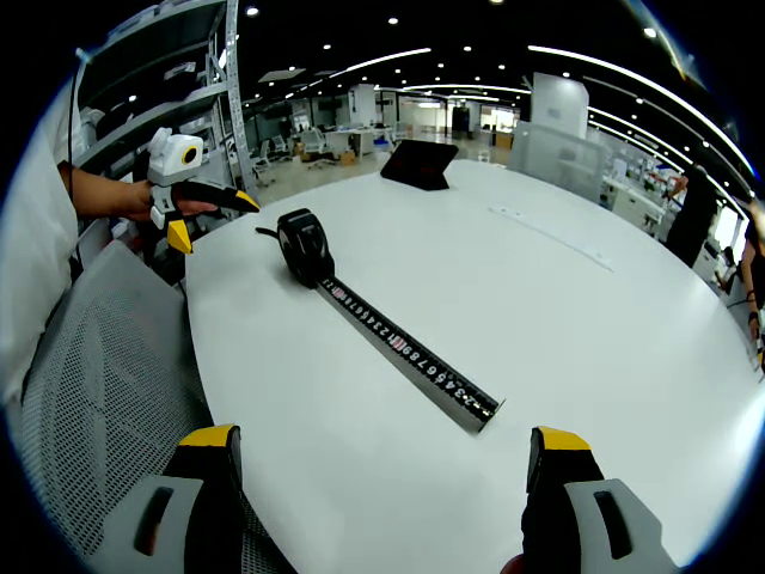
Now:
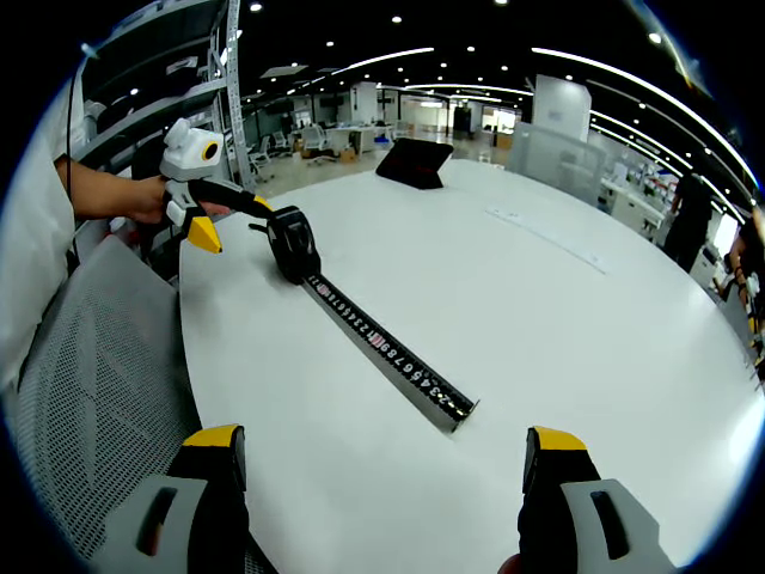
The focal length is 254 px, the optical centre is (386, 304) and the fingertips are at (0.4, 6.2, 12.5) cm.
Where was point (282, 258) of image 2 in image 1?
[294, 262]
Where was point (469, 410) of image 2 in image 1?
[494, 410]
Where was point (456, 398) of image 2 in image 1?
[481, 399]
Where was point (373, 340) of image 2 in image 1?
[394, 343]
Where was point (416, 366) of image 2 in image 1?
[440, 368]
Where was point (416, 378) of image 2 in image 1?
[440, 380]
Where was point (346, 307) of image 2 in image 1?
[364, 311]
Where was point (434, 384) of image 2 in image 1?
[459, 386]
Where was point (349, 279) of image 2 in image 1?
[364, 281]
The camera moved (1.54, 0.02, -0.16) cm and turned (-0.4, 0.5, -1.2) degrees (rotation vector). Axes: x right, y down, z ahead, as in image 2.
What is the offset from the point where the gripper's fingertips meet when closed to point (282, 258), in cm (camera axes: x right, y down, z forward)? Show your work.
In image 1: (294, 262)
Lens distortion: too large to triangulate
Depth ≈ 29.1 cm
Right of the camera ≈ -12.8 cm
Down from the camera ≈ -5.6 cm
Offset = (right, down, depth) - fingertips = (-12.8, -5.6, 29.1) - (0.4, 6.2, 12.5) = (-13.2, -11.8, 16.6) cm
If I closed now, would that point be between the fingertips? no
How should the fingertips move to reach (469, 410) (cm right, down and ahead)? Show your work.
In image 1: (494, 410)
Lens distortion: too large to triangulate
Depth ≈ 16.6 cm
Right of the camera ≈ 6.0 cm
Down from the camera ≈ 7.7 cm
Offset = (right, down, depth) - fingertips = (6.0, 7.7, 16.6) - (0.4, 6.2, 12.5) = (5.6, 1.5, 4.1) cm
If I closed now, would that point be between the fingertips? no
